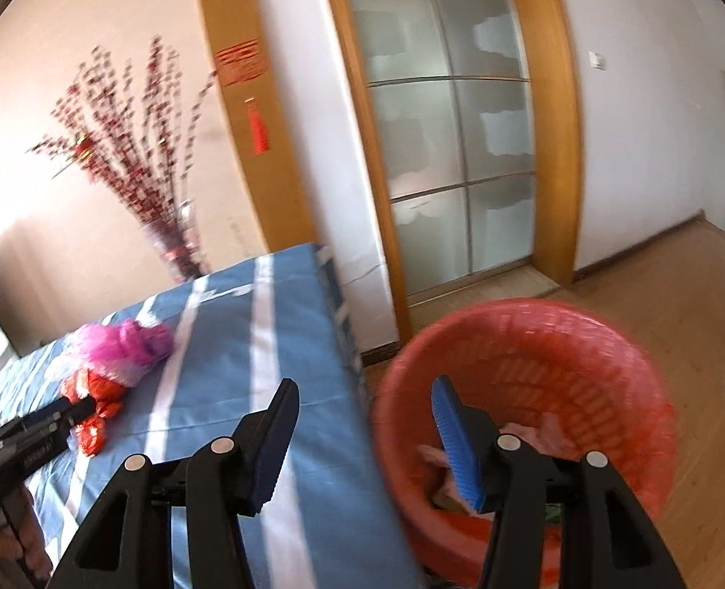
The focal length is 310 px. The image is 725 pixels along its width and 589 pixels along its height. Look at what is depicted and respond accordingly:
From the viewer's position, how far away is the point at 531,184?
4.583ft

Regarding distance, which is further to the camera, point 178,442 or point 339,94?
point 339,94

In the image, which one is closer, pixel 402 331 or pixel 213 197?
pixel 213 197

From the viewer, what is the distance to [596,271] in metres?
1.44

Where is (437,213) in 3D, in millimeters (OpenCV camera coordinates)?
(341, -368, 1362)

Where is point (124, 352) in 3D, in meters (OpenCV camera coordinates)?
(-0.292, 0.068, 0.296)

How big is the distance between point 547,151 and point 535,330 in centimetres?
133.2

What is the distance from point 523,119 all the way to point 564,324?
139.9 centimetres

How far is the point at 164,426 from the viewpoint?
252mm

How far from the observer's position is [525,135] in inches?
49.36

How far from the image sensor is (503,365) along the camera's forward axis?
0.35 m

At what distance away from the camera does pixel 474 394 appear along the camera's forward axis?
372mm

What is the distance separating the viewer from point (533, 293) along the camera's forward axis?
1439 mm

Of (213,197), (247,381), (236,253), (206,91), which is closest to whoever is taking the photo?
(247,381)

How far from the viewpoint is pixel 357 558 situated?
0.458ft

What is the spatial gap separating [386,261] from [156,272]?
2.580ft

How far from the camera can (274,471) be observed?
0.08m

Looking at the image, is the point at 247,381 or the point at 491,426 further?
the point at 247,381

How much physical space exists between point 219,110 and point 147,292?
64.2 centimetres

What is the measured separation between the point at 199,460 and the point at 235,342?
30.9 cm

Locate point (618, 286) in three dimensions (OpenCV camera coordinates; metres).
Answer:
(1.428, -0.058, 1.315)

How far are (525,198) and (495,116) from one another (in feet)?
1.54

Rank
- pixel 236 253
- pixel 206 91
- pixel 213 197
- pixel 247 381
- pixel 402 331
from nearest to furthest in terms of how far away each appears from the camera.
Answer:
pixel 247 381, pixel 206 91, pixel 213 197, pixel 236 253, pixel 402 331
